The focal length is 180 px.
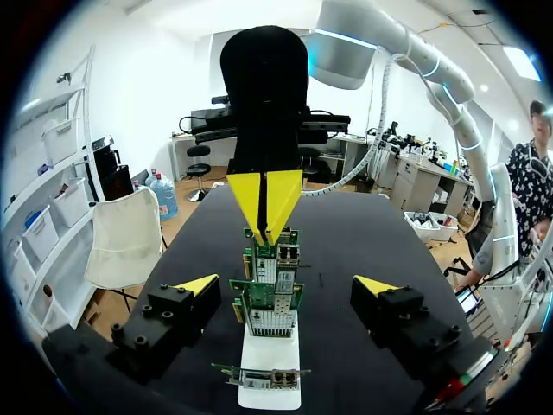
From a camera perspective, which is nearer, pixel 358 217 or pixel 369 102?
pixel 358 217

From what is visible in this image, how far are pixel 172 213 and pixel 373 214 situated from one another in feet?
6.35

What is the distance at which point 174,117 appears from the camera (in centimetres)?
216.9

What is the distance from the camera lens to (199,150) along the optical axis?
2.01 metres

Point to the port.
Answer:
[289, 254]

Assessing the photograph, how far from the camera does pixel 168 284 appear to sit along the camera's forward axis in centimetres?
27.6

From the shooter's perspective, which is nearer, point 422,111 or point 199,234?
point 199,234

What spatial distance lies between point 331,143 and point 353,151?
0.39m

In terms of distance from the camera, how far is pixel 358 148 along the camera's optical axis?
2603 millimetres

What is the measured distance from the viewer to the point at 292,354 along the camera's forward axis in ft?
0.64

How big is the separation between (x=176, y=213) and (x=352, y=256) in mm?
1970

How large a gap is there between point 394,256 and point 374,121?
9.641 feet

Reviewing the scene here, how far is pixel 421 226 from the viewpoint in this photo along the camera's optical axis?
4.901 feet

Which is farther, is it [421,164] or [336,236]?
[421,164]

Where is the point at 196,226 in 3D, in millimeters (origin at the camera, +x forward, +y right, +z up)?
(438, -232, -40)

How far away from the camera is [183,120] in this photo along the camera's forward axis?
2.44 meters

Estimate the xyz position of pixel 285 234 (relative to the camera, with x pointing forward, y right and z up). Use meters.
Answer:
(0.208, 0.001, -0.026)

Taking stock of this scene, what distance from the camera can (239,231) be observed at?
1.434 feet
